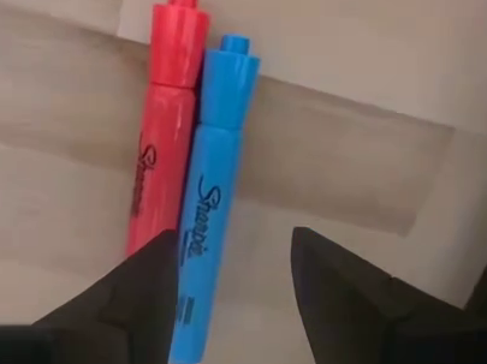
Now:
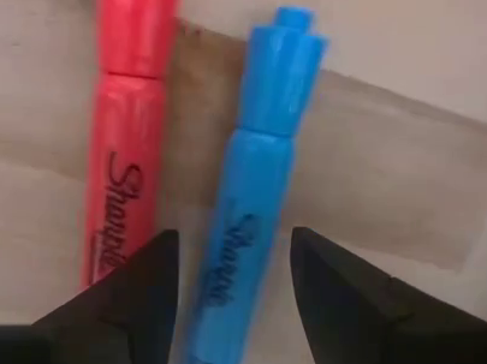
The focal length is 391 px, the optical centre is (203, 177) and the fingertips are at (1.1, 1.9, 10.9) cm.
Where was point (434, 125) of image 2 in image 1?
[372, 120]
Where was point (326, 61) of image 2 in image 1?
[267, 74]
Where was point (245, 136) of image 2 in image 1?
[206, 129]
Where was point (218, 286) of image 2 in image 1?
[195, 241]
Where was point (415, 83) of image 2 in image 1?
[353, 88]
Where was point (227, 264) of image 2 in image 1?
[200, 224]
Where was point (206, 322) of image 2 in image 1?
[188, 269]
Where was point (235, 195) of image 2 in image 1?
[202, 172]
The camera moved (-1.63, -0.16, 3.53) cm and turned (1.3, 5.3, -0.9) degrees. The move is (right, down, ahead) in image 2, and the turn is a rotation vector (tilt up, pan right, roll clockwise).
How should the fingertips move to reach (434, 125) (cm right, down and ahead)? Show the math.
Match in image 1: (372, 120)
Lens distortion: small
Without the rotation = (372, 120) rotated by (-1.3, -5.3, 0.9) degrees = (331, 133)
Shift in x = 331 − 434 = -103 px
Pixels from centre = 331 − 203 = 128 px
Depth = (focal length × move right − pixels from centre × move ahead) ÷ shift = (391 × (-1.63) − 128 × 3.53) ÷ (-103) = (-637.33 − 451.84) ÷ (-103) = -1089.17 ÷ (-103) = 10.6 cm
Right of the camera = (x − centre x) × depth ÷ focal length = (434 − 203) × 10.6 ÷ 391 = 6.3 cm
Down from the camera = (y − centre y) × depth ÷ focal length = (125 − 177) × 10.6 ÷ 391 = -1.4 cm
From the fingertips = (right, down, depth) − fingertips = (6.3, -1.4, 10.6) − (1.1, 1.9, 10.9) = (5.2, -3.3, -0.3) cm
Between the fingers? no
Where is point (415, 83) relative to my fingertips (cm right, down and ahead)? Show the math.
Match in image 1: (353, 88)
Lens distortion: small
Without the rotation = (353, 88) rotated by (-1.3, -5.3, 0.9) degrees = (313, 102)
Shift in x = 313 − 415 = -102 px
Pixels from centre = 313 − 203 = 110 px
Depth = (focal length × move right − pixels from centre × move ahead) ÷ shift = (391 × (-1.63) − 110 × 3.53) ÷ (-102) = (-637.33 − 388.3) ÷ (-102) = -1025.63 ÷ (-102) = 10.1 cm
Right of the camera = (x − centre x) × depth ÷ focal length = (415 − 203) × 10.1 ÷ 391 = 5.5 cm
Down from the camera = (y − centre y) × depth ÷ focal length = (83 − 177) × 10.1 ÷ 391 = -2.4 cm
From the fingertips = (right, down, depth) − fingertips = (5.5, -2.4, 10.1) − (1.1, 1.9, 10.9) = (4.4, -4.3, -0.8) cm
Between the fingers? no
